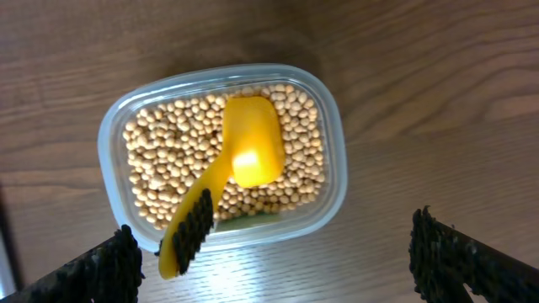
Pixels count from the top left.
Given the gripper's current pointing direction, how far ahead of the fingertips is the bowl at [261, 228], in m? 0.076m.
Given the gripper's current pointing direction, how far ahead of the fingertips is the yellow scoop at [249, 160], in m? 0.082m.
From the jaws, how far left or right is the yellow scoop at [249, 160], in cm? Left 1.1cm.
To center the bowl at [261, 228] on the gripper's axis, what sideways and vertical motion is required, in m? Left 0.004m, then down 0.055m.
